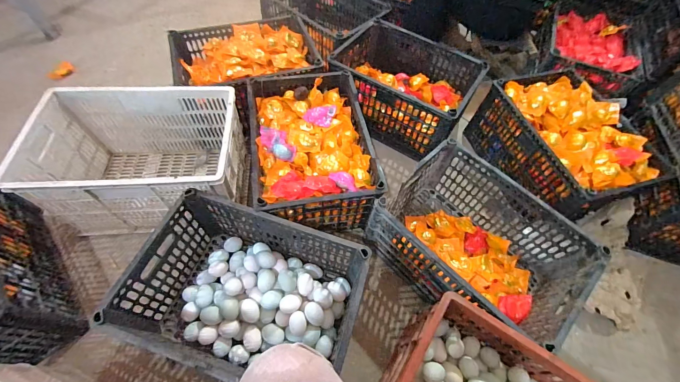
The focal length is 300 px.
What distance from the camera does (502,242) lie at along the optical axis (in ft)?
2.647

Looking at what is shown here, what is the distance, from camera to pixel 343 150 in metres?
0.783

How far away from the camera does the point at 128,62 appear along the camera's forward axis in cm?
118.8

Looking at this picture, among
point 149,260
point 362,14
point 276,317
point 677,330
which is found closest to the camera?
point 149,260

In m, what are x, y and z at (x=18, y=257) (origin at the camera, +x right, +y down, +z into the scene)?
(-0.733, 0.152, 0.674)

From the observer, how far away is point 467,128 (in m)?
1.103

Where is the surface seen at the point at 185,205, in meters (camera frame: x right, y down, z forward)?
(-0.344, 0.032, 0.659)

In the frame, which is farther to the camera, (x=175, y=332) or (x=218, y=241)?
(x=218, y=241)

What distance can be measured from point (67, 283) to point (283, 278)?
0.573 meters

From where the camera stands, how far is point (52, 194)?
2.147 ft

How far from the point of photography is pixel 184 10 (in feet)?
4.863

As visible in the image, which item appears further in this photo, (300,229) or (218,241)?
(218,241)

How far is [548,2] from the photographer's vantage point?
1396 millimetres

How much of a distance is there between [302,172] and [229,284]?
323mm

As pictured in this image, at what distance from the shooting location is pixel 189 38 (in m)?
1.002

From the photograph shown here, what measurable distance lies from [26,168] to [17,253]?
194mm

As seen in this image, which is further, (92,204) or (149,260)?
(92,204)

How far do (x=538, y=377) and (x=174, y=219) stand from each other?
814mm

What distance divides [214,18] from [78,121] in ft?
3.077

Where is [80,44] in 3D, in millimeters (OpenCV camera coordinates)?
(-1026, -582, 1169)

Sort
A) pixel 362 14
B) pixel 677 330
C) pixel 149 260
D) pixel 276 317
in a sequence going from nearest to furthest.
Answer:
1. pixel 149 260
2. pixel 276 317
3. pixel 677 330
4. pixel 362 14

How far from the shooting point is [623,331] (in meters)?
0.772

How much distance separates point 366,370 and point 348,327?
0.742ft
